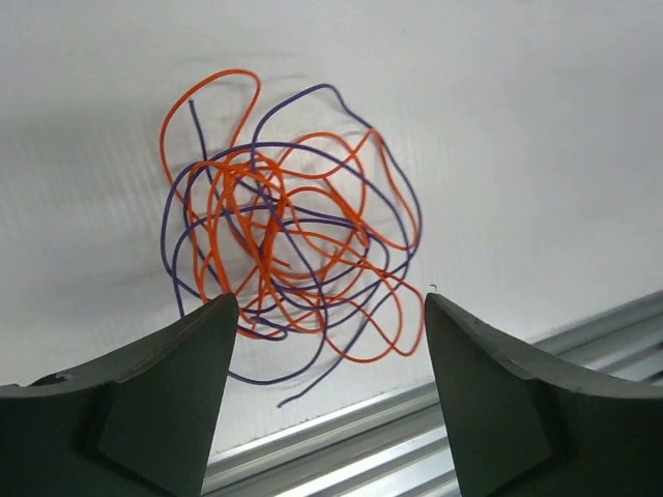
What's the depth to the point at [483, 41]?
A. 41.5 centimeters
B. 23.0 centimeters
B
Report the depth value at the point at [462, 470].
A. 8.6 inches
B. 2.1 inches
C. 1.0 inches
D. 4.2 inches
D
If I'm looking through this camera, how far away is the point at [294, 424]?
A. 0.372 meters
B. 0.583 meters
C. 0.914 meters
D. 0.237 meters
D
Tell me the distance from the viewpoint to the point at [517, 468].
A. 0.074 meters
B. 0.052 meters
A
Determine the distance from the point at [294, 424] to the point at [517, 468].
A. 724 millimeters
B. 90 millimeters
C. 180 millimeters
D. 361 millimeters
C
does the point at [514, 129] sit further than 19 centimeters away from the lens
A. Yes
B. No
A
